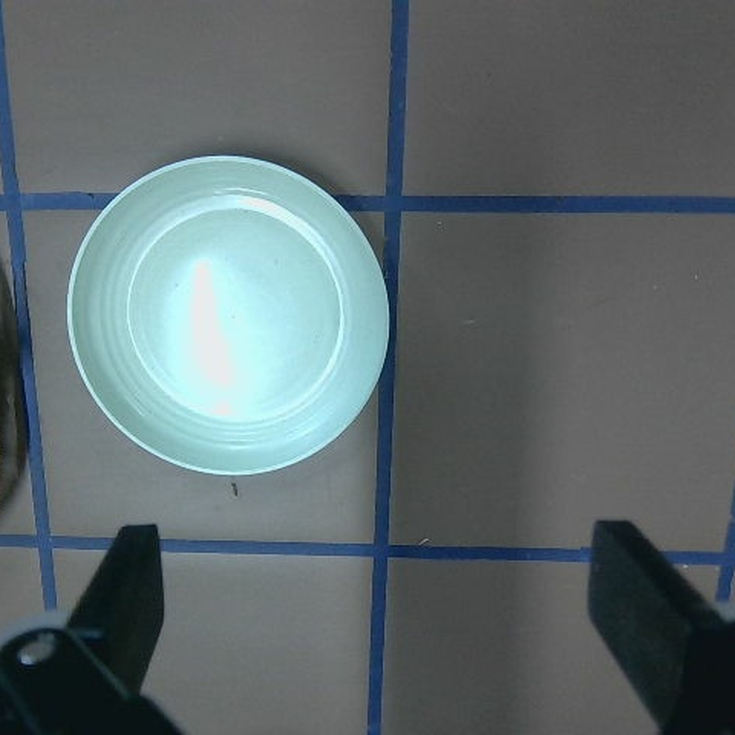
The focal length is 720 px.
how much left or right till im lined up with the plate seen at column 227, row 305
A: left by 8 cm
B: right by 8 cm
A
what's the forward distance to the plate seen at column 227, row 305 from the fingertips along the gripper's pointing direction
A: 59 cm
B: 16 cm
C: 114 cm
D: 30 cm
D
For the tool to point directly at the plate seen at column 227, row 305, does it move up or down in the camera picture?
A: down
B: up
B
